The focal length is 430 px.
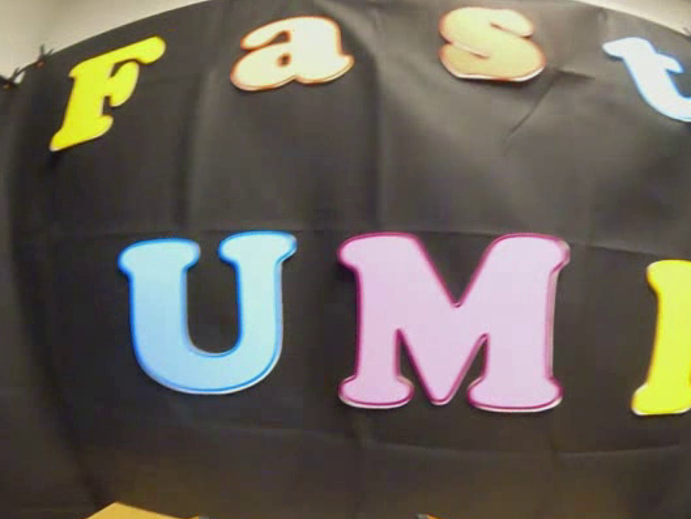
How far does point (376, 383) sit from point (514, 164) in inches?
18.37

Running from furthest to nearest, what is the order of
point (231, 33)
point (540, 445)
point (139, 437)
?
1. point (231, 33)
2. point (139, 437)
3. point (540, 445)

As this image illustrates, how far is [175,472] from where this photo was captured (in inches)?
26.12

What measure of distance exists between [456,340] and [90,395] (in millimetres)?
713

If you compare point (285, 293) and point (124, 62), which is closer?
point (285, 293)

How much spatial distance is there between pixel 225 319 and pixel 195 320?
0.058m

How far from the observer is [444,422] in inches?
23.90

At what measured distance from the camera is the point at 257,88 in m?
0.724

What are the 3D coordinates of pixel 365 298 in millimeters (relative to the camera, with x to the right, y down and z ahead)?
(31, 68, 645)

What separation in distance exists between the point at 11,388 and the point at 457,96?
42.99 inches

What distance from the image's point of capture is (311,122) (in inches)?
27.53

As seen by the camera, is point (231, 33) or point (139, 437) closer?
point (139, 437)

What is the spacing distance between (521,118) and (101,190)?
0.793 meters

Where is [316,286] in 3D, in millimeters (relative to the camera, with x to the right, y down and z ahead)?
(-45, 49, 661)

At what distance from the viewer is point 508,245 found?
62.2cm

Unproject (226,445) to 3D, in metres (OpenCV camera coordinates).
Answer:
(-0.212, 0.369, 0.655)

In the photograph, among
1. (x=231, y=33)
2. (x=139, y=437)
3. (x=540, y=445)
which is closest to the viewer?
(x=540, y=445)

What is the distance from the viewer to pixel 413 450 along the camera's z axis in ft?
2.002

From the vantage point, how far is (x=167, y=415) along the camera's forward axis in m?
0.673

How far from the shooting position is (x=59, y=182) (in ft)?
2.396

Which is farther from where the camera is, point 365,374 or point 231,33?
point 231,33

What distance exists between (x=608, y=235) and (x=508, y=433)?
1.337 ft

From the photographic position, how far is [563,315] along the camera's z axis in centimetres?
59.8
